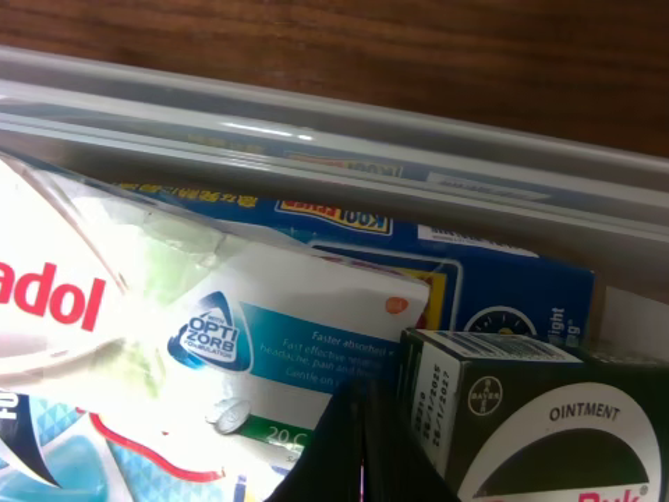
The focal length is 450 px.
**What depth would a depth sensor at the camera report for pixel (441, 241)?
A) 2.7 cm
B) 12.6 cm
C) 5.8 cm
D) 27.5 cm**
B

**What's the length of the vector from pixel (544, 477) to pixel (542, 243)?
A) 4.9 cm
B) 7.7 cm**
B

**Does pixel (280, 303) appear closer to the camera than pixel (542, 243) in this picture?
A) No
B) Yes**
B

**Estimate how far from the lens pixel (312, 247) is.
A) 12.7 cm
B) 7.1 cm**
A

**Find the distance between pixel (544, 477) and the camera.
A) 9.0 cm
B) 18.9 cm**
A

